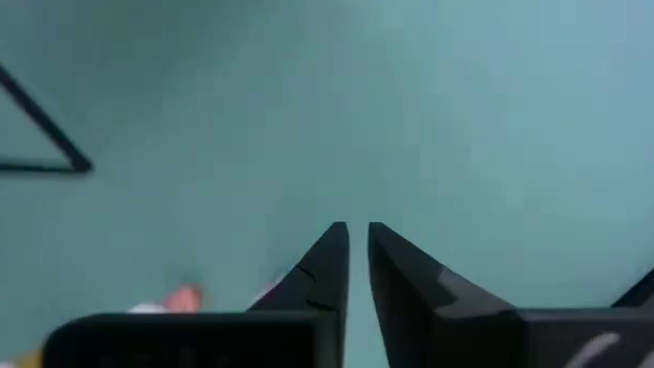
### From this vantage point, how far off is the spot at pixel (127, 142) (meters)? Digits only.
0.264

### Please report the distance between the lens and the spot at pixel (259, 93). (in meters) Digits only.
0.251

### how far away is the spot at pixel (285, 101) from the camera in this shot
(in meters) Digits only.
0.249

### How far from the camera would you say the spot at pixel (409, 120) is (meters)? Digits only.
0.244

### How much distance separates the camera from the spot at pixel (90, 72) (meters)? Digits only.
0.267

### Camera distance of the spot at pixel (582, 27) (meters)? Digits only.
0.234

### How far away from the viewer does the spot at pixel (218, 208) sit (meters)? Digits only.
0.256

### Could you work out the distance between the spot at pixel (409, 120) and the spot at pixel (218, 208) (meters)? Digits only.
0.150

